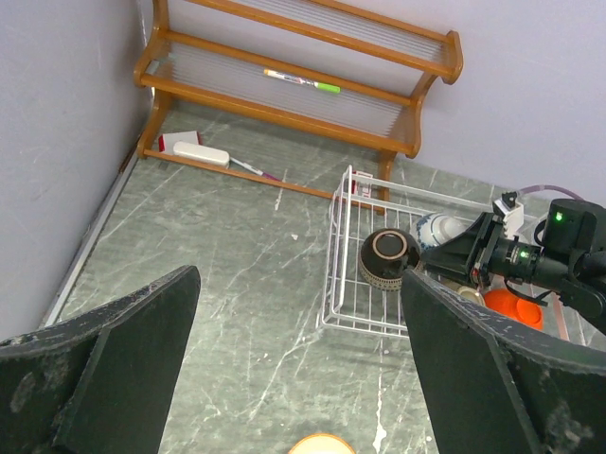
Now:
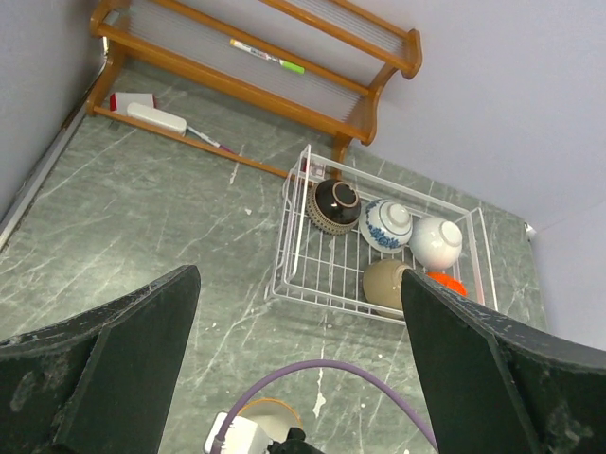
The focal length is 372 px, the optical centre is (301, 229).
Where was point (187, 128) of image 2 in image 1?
[231, 159]
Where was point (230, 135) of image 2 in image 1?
[273, 162]
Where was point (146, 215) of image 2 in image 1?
[195, 248]
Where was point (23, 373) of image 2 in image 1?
on the gripper
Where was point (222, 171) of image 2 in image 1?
[266, 198]
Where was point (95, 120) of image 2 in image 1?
[146, 162]
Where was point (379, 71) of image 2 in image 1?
[419, 79]
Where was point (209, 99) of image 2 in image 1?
[251, 129]
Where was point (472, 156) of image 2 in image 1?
[536, 155]
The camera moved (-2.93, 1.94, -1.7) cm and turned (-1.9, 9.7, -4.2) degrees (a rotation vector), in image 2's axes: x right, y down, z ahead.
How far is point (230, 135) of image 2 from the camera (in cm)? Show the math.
Same point in image 1: (273, 162)
Lens distortion: small
With the camera's turn undone = (273, 162) rotated by (1.9, -9.7, 4.2) degrees = (214, 143)
Shift in x = 214 - 230 = -16 px
Pixels from centre = 214 - 301 = -87 px
Depth = (focal length * move right - pixels from centre * move ahead) / shift = (372 * (-2.93) - (-87) * (-1.7)) / (-16) = (-1089.96 - 147.9) / (-16) = -1237.86 / (-16) = 77.4 cm
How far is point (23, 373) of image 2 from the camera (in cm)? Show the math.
Same point in image 1: it moves with the camera, so can't triangulate
Depth by eye: about 6.5 cm
